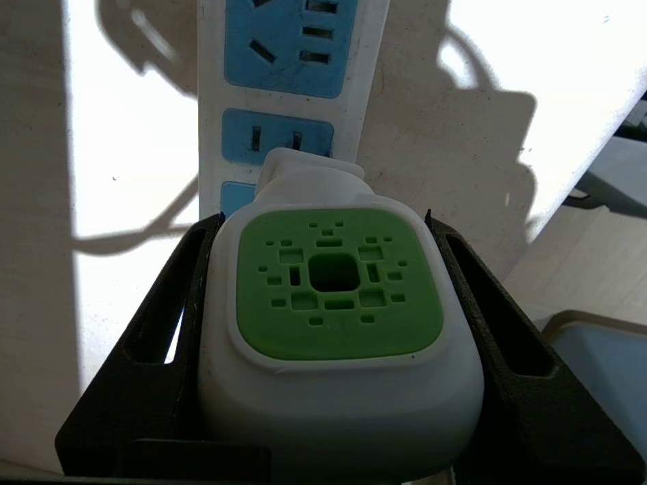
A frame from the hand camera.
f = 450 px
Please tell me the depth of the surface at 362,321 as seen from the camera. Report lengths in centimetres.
8
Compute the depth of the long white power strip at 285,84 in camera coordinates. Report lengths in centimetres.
14
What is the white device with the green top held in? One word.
Gripper
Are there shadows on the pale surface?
Yes, there are shadows.
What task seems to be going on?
A white and green device is being plugged into or unplugged from a power strip.
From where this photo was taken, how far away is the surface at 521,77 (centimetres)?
17
